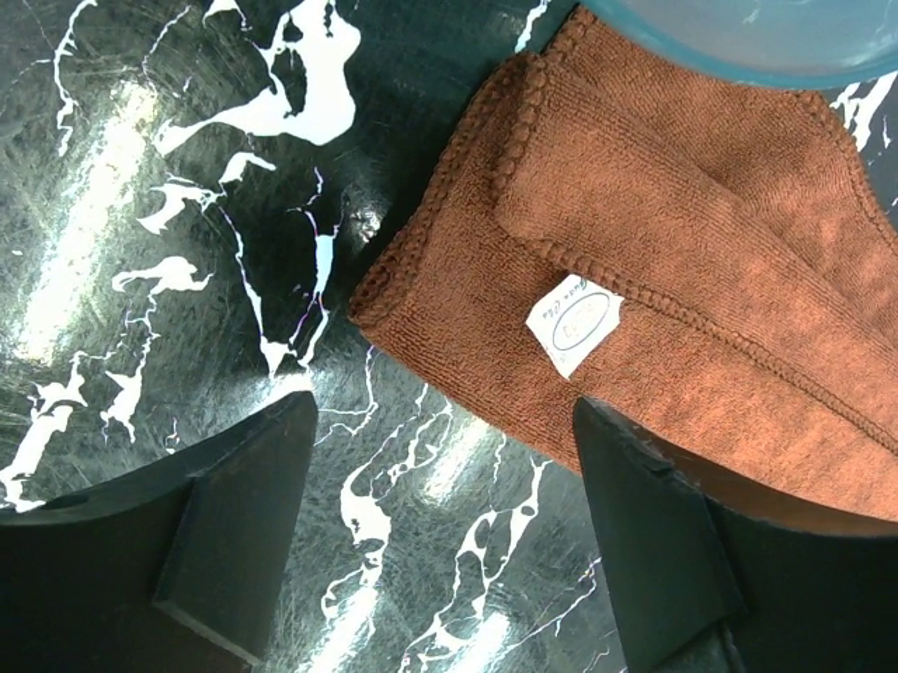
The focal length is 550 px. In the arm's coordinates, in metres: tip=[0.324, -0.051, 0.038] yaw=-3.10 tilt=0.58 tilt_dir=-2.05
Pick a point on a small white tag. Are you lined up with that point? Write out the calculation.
Small white tag: at (578, 314)
Where the gripper would land: (426, 384)
Gap right in the image ≈ 0.048 m
Gap up in the image ≈ 0.019 m
Image right, in the arm's axes = (cos(yaw), sin(yaw)) = (cos(-3.10), sin(-3.10)) = (-0.999, -0.042)
Image up, in the arm's axes = (-sin(yaw), cos(yaw)) = (0.042, -0.999)
Move = gap right × image right + gap up × image up = 0.048 × (-0.999, -0.042) + 0.019 × (0.042, -0.999) = (-0.047, -0.021) m
Target = tip + move = (0.324, -0.051) + (-0.047, -0.021) = (0.277, -0.072) m
Length of the move = √((-0.047)² + (-0.021)²) = 0.051 m
Lined up (within 0.02 m)? 0.051 ≥ 0.02, so no
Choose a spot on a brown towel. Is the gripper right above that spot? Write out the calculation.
Brown towel: at (747, 361)
Where the gripper would land: (426, 384)
Gap right in the image ≈ 0.130 m
Gap up in the image ≈ -0.010 m (as if seen from straight overhead; perspective puts the point's pixel above the landing spot)
Image right, in the arm's axes = (cos(yaw), sin(yaw)) = (cos(-3.10), sin(-3.10)) = (-0.999, -0.042)
Image up, in the arm's axes = (-sin(yaw), cos(yaw)) = (0.042, -0.999)
Move = gap right × image right + gap up × image up = 0.130 × (-0.999, -0.042) + (-0.010) × (0.042, -0.999) = (-0.130, 0.005) m
Target = tip + move = (0.324, -0.051) + (-0.130, 0.005) = (0.194, -0.046) m
Length of the move = √((-0.130)² + 0.005²) = 0.130 m
Lined up (within 0.02 m)? 0.130 ≥ 0.02, so no
